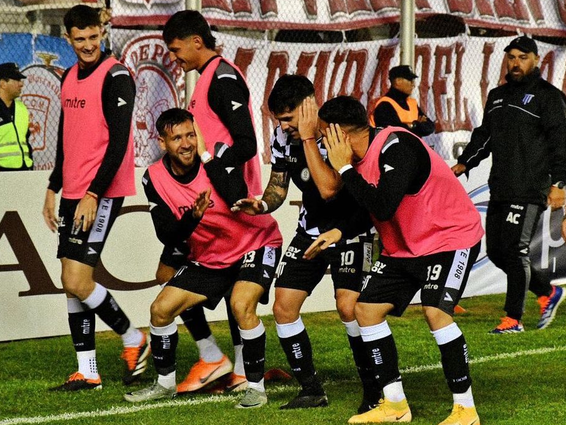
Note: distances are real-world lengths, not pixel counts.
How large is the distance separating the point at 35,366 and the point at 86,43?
2.88 meters

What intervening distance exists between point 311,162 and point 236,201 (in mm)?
793

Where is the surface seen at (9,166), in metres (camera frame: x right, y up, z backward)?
(-2.21, 0.37, -19.42)

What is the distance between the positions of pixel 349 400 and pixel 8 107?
22.6 feet

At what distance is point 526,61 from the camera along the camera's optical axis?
18.9 metres

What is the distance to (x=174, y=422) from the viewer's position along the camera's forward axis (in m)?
12.6

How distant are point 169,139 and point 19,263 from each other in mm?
5004

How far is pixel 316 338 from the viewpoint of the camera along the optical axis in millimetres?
18364

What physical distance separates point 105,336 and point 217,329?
1001mm

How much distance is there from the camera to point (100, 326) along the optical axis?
62.9ft

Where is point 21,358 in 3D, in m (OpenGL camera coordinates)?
(-1.81, -1.01, -16.69)

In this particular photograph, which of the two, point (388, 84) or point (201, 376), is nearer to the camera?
point (201, 376)

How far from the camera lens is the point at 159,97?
21714mm

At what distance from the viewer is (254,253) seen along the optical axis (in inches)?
530

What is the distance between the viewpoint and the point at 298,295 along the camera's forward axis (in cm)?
1312

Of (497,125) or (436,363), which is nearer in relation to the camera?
(436,363)

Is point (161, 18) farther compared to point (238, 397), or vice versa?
point (161, 18)

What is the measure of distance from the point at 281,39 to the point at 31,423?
1112 centimetres

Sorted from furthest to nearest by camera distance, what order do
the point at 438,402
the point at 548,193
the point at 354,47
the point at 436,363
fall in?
the point at 354,47
the point at 548,193
the point at 436,363
the point at 438,402

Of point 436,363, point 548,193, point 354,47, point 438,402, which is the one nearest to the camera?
point 438,402

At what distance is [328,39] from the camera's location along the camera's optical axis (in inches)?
951

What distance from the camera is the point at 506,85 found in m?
19.3

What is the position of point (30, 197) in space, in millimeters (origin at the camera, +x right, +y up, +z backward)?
(-1898, 113, -18093)
